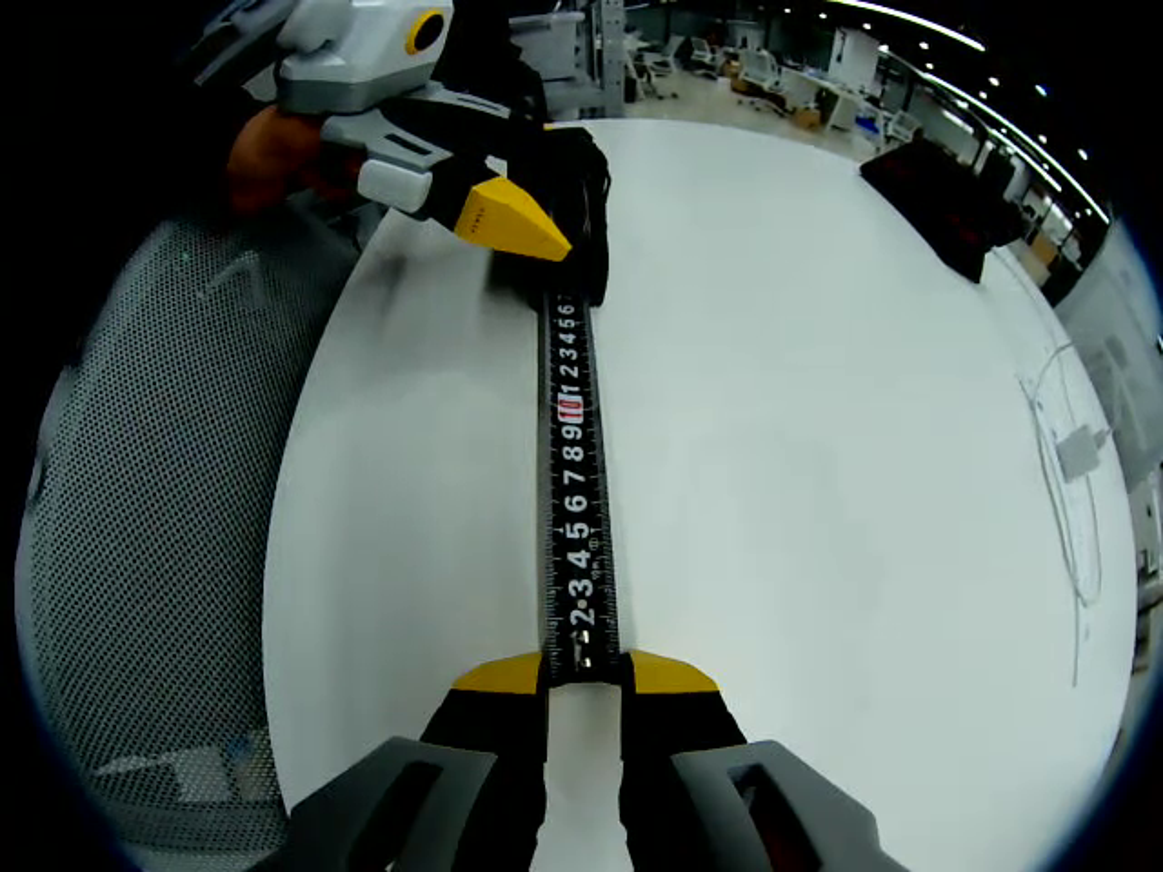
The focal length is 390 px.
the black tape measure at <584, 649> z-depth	10.7cm
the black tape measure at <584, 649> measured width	2.2cm
